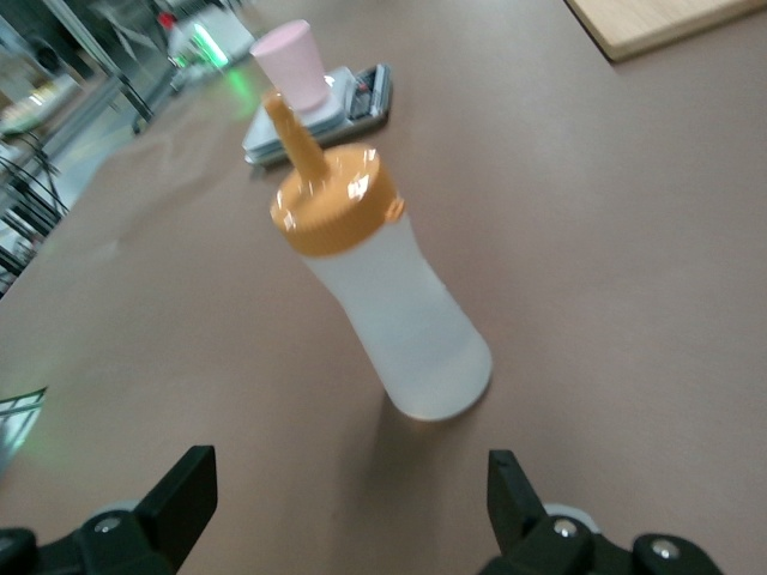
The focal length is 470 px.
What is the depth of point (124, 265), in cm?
59.9
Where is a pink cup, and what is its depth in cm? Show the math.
Location: (285, 53)
Edge pixels: (274, 30), (318, 103)
Apparent span = √((318 - 274)² + (103 - 30)²) = 85 px
Physical span ≈ 10.3 cm
Depth = focal length × physical span / apparent span = 470 × 10.3 / 85 = 57.0 cm
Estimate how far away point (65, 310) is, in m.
0.58
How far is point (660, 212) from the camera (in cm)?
31.1
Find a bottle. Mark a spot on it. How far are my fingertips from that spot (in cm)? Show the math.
Where the fingertips would meet: at (355, 458), depth ≈ 16.4 cm
Bottle: at (339, 210), depth ≈ 17.7 cm
Forward = object depth - fingertip depth = 17.7 - 16.4 = 1.3 cm
Right of the fingertips ≈ -0.7 cm
Down from the fingertips ≈ -9.0 cm
Total distance = √(forward² + right² + down²) = √(1.3² + (-0.7)² + (-9.0)²) = 9.1 cm
